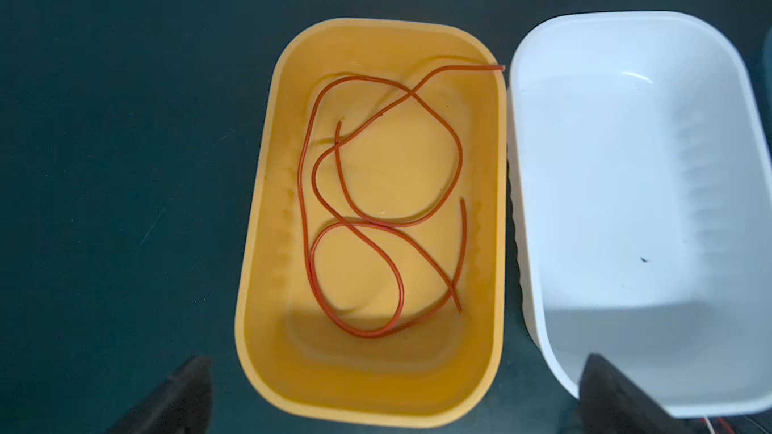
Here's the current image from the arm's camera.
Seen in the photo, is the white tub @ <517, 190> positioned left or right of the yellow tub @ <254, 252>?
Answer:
Right.
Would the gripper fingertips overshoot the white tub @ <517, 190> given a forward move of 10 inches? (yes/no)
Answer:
Yes.
